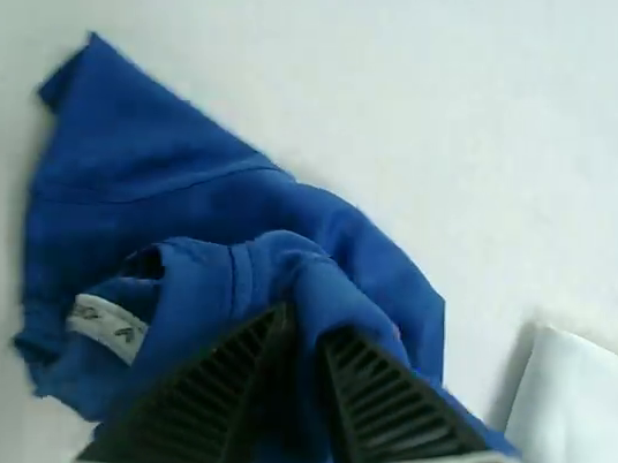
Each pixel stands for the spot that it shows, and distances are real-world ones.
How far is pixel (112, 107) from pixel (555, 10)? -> 21.9 centimetres
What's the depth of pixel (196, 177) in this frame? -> 19.4 centimetres
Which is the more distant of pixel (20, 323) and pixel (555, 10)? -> pixel (555, 10)
